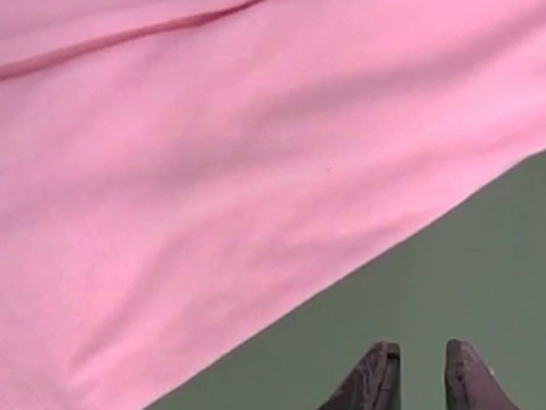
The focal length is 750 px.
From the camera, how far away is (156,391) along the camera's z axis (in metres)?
0.283

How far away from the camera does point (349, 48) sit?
294 mm

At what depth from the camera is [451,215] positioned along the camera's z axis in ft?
1.095

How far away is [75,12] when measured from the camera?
0.249 metres

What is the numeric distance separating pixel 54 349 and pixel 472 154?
187 mm

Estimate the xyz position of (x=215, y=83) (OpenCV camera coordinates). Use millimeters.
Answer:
(-19, -42, 273)

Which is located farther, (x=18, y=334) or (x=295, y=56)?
(x=295, y=56)

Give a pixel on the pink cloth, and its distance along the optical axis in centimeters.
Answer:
(273, 50), 28.0 centimeters

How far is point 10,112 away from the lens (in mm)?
246

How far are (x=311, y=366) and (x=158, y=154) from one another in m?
0.110

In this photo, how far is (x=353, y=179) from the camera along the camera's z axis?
304mm

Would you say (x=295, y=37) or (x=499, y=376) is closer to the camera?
(x=295, y=37)

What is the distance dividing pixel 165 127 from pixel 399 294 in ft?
0.417

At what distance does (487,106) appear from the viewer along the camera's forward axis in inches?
12.93

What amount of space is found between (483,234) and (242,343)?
0.128 meters

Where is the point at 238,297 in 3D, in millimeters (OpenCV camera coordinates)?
(-12, 36, 292)

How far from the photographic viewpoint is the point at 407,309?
0.332 meters
